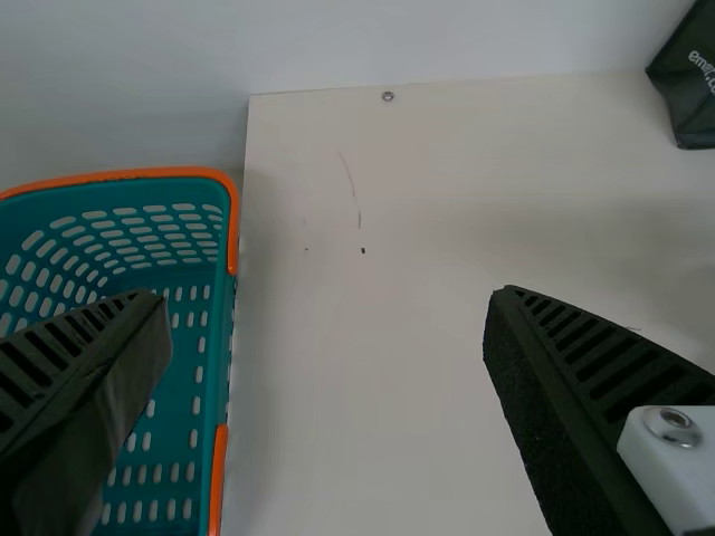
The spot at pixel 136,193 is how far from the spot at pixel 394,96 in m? 0.314m.
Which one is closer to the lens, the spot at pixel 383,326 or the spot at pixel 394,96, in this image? The spot at pixel 383,326.
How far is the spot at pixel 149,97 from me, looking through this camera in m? 0.531m.
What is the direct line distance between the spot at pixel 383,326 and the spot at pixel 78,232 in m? 0.368m.
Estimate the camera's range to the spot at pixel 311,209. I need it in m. 0.468m.
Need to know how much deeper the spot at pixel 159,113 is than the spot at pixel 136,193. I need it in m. 0.096m.
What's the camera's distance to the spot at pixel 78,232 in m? 0.497m.
